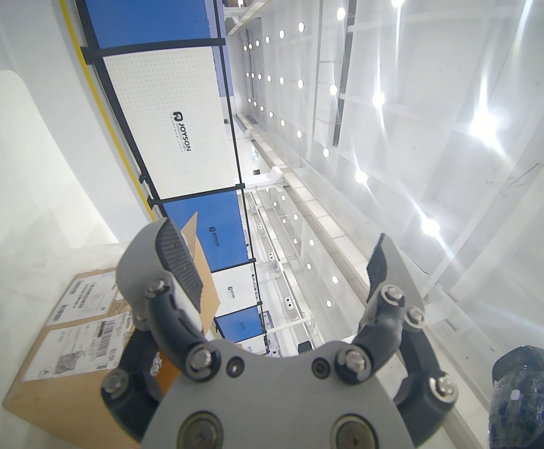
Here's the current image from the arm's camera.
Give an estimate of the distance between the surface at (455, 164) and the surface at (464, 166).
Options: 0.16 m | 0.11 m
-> 0.16 m
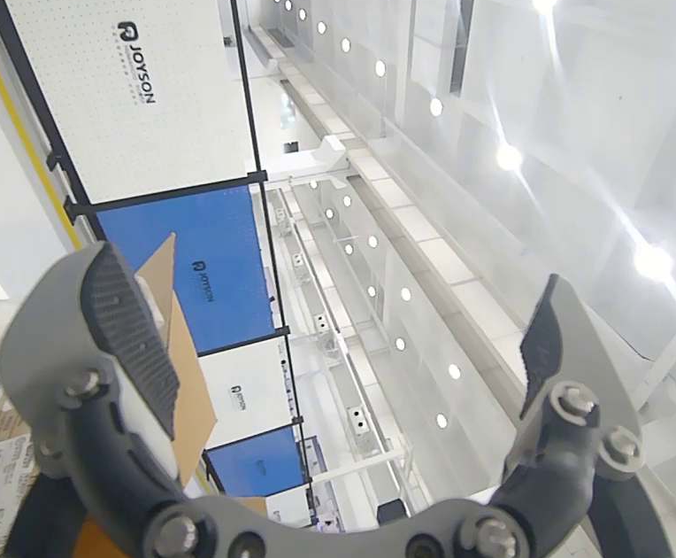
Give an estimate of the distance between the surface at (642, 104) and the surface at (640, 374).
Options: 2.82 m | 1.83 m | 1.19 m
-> 2.82 m
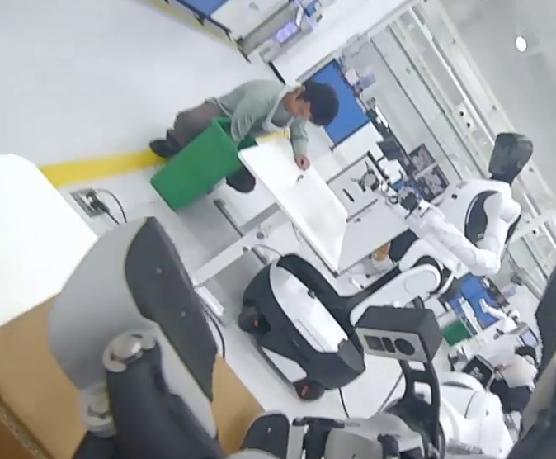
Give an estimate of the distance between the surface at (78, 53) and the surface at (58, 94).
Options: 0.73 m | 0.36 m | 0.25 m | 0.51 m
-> 0.51 m
